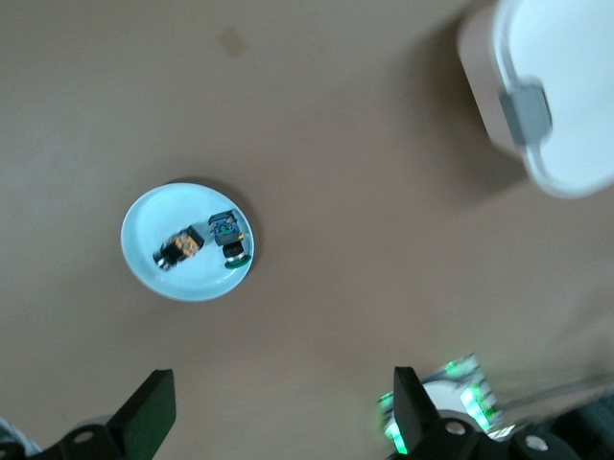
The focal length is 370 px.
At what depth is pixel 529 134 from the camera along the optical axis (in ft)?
1.239

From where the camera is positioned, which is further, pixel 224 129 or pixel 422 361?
pixel 422 361

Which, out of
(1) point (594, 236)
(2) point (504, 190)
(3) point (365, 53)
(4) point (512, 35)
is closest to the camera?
(4) point (512, 35)

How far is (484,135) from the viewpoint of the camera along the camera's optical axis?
20.64 inches

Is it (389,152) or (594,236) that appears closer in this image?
(389,152)

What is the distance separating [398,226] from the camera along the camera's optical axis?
1.869 feet

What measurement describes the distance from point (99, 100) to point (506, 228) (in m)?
0.611

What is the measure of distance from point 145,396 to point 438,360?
65.5 cm

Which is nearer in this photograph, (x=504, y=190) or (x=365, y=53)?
(x=365, y=53)

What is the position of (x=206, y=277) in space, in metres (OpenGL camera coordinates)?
(-0.160, -0.067, -0.576)

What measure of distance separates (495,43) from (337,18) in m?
0.196

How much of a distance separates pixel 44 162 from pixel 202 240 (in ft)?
0.755

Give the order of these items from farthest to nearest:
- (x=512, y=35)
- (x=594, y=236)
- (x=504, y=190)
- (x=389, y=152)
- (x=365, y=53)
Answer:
(x=594, y=236), (x=504, y=190), (x=389, y=152), (x=365, y=53), (x=512, y=35)

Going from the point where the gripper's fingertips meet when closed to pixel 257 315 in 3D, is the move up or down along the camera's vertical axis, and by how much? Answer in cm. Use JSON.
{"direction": "down", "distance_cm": 7.3}

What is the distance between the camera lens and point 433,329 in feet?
2.143

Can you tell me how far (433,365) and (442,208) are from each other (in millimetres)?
310

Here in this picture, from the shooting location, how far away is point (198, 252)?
1.833ft

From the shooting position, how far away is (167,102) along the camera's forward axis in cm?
47.5

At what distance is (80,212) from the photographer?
1.718 feet

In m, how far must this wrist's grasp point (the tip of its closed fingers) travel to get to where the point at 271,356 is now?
0.511

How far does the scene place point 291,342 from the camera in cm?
64.1

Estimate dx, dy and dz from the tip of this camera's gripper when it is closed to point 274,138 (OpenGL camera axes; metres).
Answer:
(-0.037, 0.192, -0.340)

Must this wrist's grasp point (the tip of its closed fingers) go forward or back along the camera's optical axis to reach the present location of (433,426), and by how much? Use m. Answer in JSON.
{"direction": "back", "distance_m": 0.059}

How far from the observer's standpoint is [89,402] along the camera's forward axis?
659 mm

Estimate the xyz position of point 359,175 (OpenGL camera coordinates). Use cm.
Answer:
(7.1, 8.4, -53.3)

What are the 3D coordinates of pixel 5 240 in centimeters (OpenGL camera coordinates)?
(-43.9, -0.8, -53.1)

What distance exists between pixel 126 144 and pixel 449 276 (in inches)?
20.69
